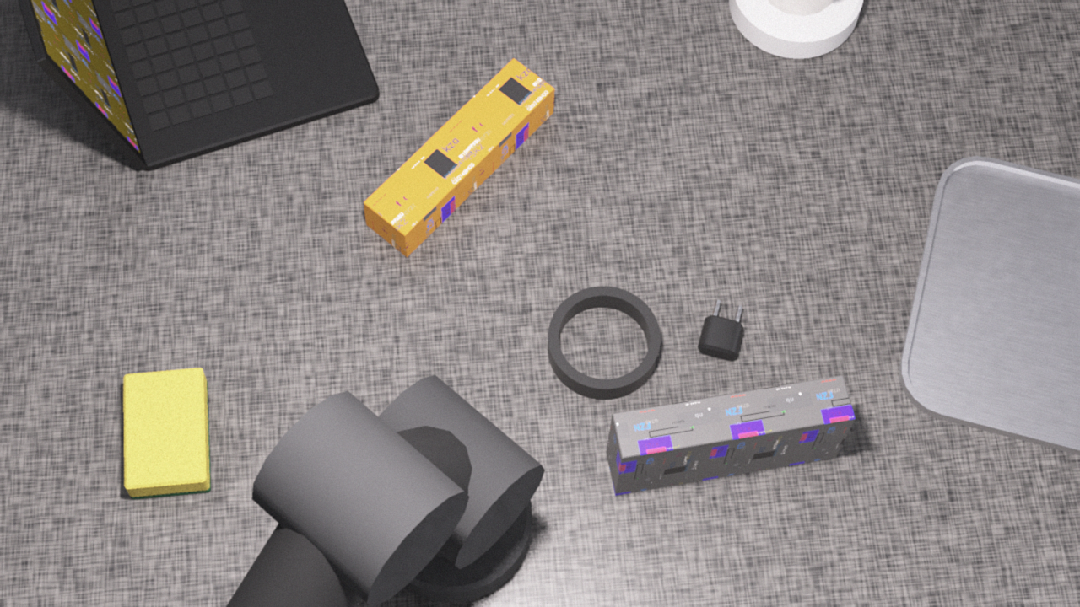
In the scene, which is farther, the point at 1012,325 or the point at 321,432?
the point at 1012,325

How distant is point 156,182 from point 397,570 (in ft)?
1.779

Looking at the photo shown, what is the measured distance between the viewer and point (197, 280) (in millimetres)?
1513

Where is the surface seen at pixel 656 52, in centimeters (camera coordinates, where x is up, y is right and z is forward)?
(22.9, 10.6, 162.0)

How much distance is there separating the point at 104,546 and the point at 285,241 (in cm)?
30.2

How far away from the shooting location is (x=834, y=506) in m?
1.439

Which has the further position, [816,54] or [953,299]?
[816,54]

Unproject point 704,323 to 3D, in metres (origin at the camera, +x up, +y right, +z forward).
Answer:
(-0.017, 0.139, 1.491)

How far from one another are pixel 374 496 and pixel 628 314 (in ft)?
1.423

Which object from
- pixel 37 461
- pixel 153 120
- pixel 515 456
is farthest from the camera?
pixel 153 120

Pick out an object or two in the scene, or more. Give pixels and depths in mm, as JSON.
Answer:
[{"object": "sponge", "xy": [166, 433], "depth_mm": 1422}, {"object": "plug", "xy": [720, 335], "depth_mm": 1481}]

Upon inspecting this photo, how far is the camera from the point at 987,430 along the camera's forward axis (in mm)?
1467

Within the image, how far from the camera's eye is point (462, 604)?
139.8cm

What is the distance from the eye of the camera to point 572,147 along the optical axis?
5.169 ft

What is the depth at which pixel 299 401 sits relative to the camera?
4.816 feet

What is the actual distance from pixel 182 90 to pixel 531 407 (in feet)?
1.408

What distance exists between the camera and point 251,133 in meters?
1.563

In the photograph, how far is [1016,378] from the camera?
1486 millimetres
